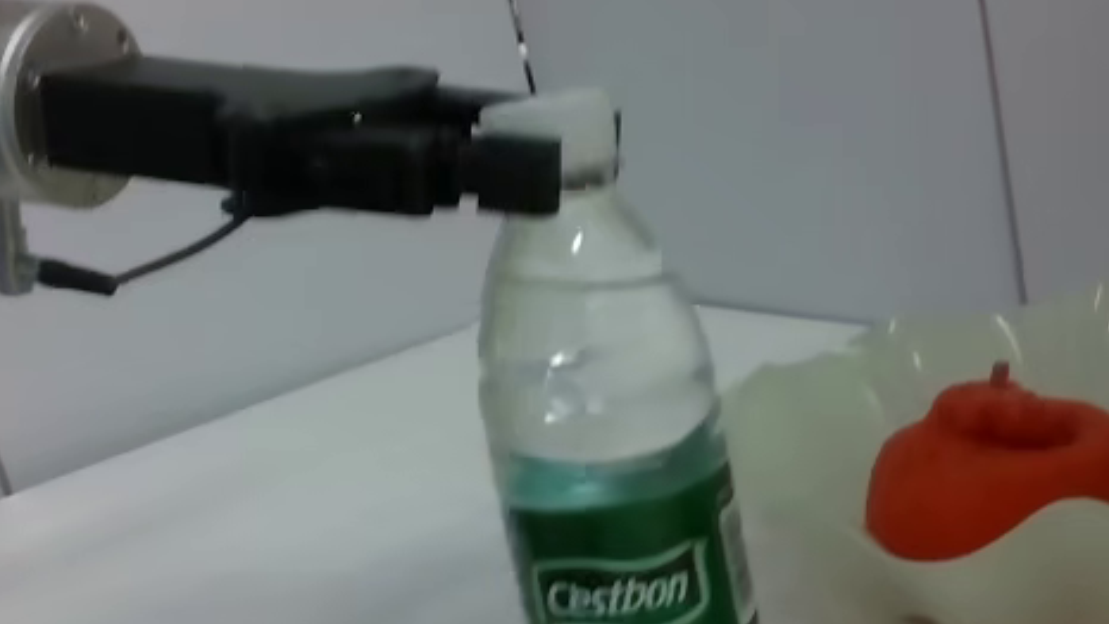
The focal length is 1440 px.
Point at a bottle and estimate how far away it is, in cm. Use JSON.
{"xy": [608, 446], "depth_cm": 32.7}
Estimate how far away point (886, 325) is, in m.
0.559
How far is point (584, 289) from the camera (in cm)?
32.8
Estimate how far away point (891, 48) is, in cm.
68.3
